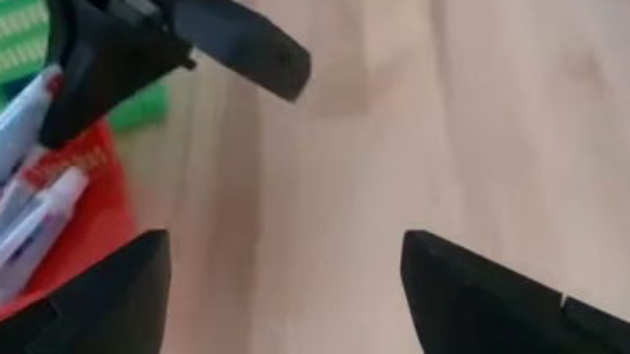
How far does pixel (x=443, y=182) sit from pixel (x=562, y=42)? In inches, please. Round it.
5
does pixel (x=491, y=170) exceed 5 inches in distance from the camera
Yes
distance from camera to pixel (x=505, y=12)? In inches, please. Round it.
15
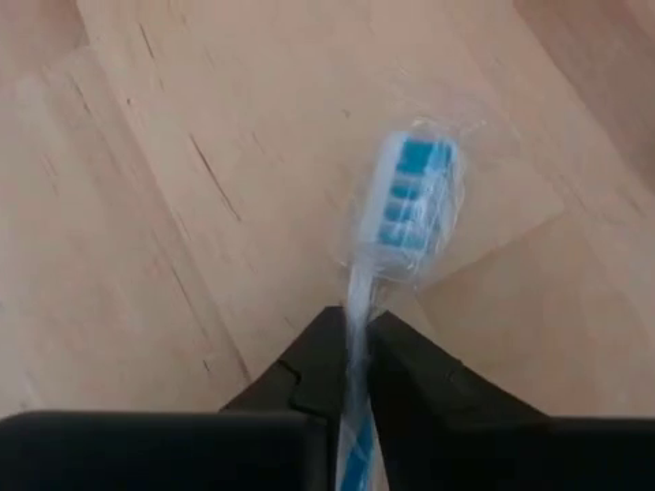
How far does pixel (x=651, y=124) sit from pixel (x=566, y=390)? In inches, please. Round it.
3
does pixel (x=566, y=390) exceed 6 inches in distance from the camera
No
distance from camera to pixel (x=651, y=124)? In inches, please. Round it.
4
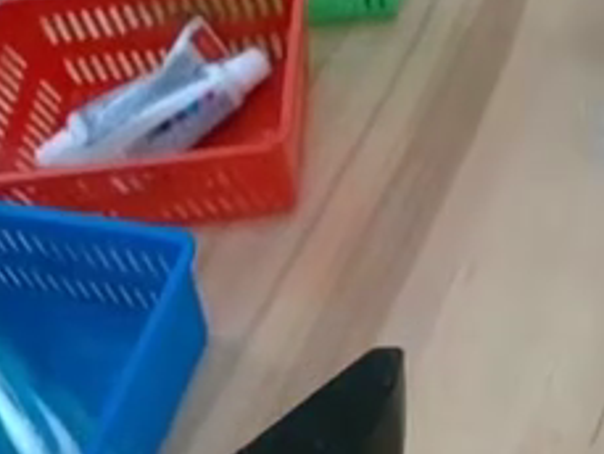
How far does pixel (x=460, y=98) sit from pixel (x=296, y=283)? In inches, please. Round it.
5
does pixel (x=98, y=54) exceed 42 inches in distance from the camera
No
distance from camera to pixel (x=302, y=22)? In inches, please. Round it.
15
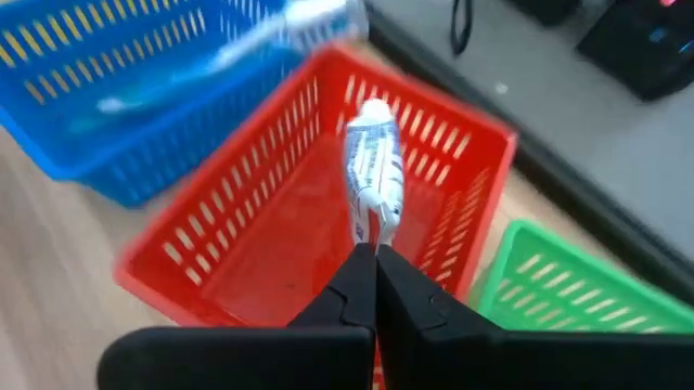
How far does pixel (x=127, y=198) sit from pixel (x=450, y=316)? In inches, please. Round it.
7
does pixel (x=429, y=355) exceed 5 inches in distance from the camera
No
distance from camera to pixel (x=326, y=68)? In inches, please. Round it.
8
